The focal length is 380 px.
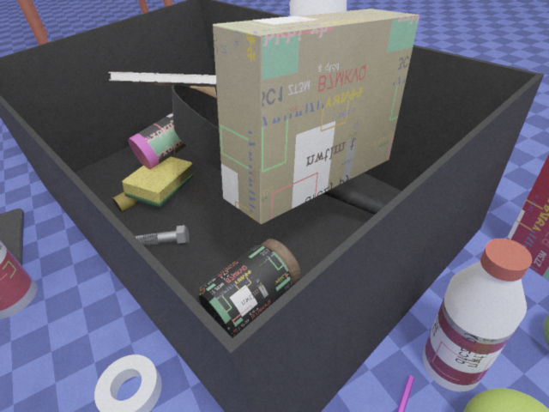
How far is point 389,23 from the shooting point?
0.343 m

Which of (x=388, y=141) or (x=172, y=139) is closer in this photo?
(x=388, y=141)

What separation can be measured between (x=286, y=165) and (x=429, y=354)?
0.236m

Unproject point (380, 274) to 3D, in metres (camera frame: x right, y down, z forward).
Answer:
(0.084, 0.054, 0.297)

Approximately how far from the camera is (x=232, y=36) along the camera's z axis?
275 millimetres

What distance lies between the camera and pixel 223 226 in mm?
562

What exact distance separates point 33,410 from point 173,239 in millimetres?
242

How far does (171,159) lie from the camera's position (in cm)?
63.5

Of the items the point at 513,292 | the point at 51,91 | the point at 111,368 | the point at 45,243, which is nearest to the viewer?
the point at 513,292

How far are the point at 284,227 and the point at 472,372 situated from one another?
29.2 centimetres

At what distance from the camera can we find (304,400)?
30.9 cm

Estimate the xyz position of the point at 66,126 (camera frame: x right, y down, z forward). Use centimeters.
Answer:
(-36.1, -13.8, 65.2)

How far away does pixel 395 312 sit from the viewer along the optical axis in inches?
15.49

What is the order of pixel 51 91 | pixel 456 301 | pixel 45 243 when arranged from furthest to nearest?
pixel 51 91 → pixel 45 243 → pixel 456 301

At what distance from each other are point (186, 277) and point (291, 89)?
30.4 cm

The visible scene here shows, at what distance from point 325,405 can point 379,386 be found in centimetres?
5.9

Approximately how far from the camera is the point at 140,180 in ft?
1.886

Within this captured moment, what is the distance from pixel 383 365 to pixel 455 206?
18.0 cm

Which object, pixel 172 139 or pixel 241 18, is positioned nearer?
pixel 172 139

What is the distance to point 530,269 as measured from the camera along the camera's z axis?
1.523ft

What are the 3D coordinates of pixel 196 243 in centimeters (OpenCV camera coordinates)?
(-11.3, 5.4, 54.0)

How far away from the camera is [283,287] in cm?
42.4

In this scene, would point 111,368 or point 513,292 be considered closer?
point 513,292
